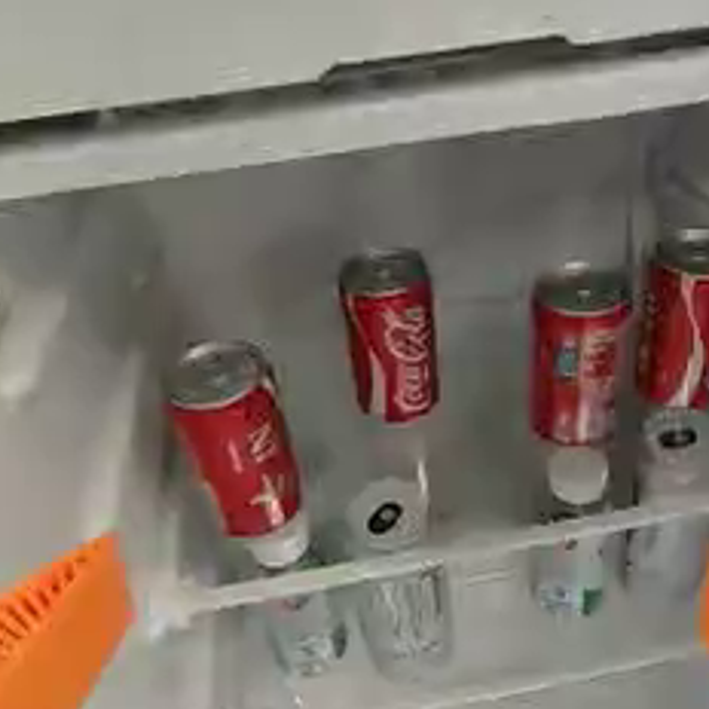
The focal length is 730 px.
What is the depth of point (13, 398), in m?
0.28
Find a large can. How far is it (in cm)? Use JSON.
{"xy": [582, 304], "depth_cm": 40.2}
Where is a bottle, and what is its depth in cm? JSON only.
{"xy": [573, 566], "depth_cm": 52.0}
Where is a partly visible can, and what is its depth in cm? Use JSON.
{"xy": [383, 282], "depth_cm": 43.2}
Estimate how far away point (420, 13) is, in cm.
22.4
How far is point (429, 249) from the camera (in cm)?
58.9
